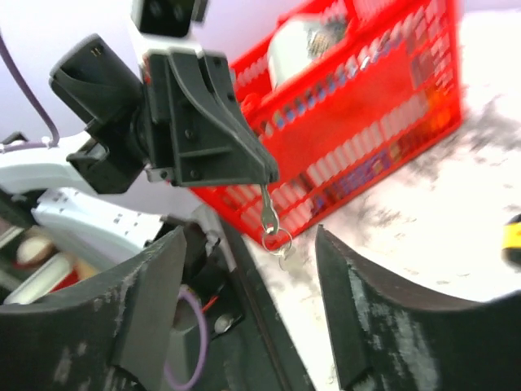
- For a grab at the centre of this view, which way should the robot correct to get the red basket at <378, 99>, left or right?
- Right
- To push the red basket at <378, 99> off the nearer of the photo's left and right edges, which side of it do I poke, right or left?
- Left
